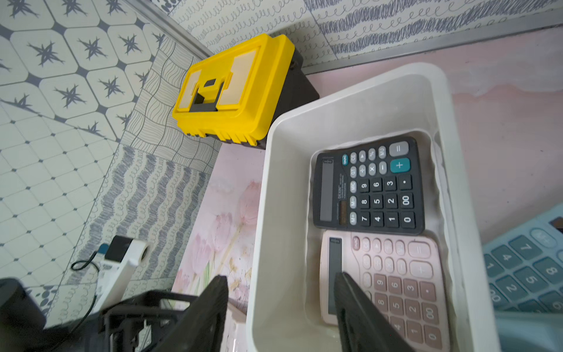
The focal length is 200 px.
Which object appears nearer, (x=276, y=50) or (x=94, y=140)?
(x=276, y=50)

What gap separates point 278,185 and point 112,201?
512mm

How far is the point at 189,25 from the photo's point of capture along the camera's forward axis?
547 millimetres

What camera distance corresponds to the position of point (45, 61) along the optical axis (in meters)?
0.417

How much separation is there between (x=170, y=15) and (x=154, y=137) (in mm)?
312

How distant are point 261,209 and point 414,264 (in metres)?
0.205

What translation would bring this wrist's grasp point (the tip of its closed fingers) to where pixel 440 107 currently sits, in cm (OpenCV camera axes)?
(13.9, -10.3, 7.4)

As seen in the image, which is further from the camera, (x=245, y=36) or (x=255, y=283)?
(x=245, y=36)

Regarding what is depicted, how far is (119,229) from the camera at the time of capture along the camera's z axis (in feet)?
1.819

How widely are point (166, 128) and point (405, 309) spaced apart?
67.3 cm

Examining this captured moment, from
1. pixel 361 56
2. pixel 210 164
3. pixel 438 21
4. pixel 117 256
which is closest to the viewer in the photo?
pixel 117 256

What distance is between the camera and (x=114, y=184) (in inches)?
20.93

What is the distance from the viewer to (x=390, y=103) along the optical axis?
232 millimetres

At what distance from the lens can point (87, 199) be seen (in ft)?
1.631

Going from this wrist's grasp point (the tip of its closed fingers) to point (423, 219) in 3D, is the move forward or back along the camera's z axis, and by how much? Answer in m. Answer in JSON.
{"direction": "forward", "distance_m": 0.130}

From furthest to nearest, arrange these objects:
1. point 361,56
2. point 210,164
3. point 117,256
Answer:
point 210,164
point 361,56
point 117,256

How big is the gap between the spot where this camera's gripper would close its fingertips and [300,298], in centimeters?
24.2

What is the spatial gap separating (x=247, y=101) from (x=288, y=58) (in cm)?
10.5

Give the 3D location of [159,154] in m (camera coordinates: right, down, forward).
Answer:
(-0.361, -0.049, 0.596)

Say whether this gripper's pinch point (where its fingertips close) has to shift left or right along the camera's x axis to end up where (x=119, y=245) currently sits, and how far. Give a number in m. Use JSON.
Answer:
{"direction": "left", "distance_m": 0.226}

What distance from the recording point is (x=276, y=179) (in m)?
0.294

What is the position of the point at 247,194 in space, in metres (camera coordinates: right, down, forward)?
(-0.083, 0.054, 0.524)

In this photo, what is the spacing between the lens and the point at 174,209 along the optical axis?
0.653m

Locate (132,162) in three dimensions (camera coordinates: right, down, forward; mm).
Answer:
(-410, -24, 552)

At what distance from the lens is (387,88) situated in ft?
0.700

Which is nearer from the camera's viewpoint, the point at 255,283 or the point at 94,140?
the point at 255,283
